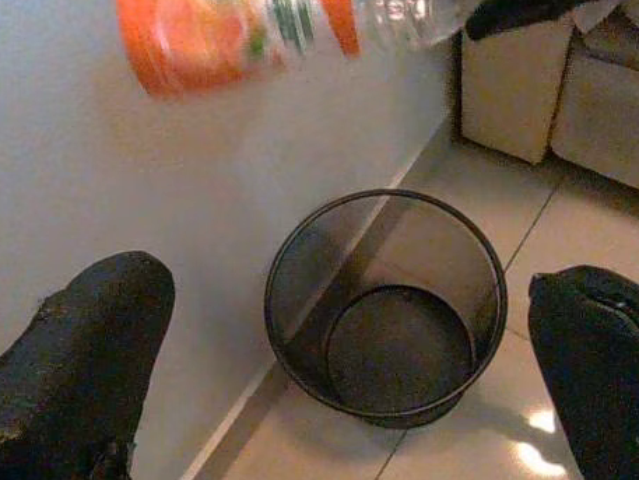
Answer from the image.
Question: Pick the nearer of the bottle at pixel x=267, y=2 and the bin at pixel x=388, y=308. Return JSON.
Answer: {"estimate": "bottle"}

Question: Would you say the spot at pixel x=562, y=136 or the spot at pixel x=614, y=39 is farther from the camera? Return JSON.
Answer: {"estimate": "spot at pixel x=562, y=136"}

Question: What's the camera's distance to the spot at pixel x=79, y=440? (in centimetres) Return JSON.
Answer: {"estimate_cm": 6.6}

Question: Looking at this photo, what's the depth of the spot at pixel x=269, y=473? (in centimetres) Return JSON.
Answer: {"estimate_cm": 79.7}

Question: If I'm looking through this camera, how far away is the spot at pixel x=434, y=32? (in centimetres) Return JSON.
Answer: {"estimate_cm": 24.5}

